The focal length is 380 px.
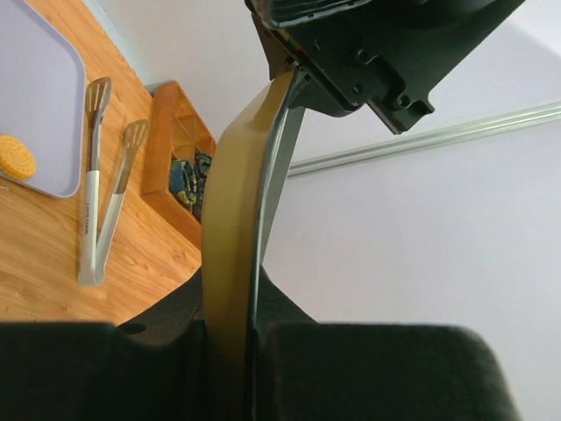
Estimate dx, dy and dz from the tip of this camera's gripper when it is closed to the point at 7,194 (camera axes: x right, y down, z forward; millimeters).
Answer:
(-254, -35, 205)

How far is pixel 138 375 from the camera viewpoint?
0.04 meters

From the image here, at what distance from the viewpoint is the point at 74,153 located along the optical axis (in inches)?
17.83

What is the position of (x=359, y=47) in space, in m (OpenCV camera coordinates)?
(0.026, -0.054, 0.127)

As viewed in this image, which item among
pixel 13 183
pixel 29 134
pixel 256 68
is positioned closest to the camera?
pixel 13 183

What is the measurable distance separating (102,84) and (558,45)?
32.36 inches

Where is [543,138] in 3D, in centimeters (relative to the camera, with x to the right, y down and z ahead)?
(57.9, -16.0, 87.8)

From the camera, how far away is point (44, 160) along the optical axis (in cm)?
40.4

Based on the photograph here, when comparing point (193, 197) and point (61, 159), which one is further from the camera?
point (193, 197)

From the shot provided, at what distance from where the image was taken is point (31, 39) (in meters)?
0.42

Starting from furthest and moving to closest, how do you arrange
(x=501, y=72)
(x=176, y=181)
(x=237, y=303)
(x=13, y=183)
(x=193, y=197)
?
1. (x=501, y=72)
2. (x=193, y=197)
3. (x=176, y=181)
4. (x=13, y=183)
5. (x=237, y=303)

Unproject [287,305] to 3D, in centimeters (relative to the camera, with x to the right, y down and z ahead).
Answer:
(0.1, 2.3, 9.0)

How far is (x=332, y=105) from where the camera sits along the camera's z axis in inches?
6.03

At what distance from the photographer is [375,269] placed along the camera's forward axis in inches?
32.64

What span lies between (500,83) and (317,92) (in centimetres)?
83.0

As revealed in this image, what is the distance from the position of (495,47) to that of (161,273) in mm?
744

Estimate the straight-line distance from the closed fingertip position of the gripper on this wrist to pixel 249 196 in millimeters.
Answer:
81

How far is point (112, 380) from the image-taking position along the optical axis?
3.2 cm

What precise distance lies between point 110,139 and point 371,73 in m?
0.51

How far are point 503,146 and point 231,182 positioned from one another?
0.98 meters

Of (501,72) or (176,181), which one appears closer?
(176,181)

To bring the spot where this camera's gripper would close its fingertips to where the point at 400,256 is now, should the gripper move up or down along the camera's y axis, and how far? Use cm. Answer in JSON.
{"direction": "down", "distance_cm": 8.0}

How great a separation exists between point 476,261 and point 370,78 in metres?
0.76

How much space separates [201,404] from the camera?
0.06m

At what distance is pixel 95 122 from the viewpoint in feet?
1.59

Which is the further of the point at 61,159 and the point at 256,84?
the point at 256,84

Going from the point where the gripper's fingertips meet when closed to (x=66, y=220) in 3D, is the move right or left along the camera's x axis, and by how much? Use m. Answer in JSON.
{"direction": "left", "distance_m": 0.236}
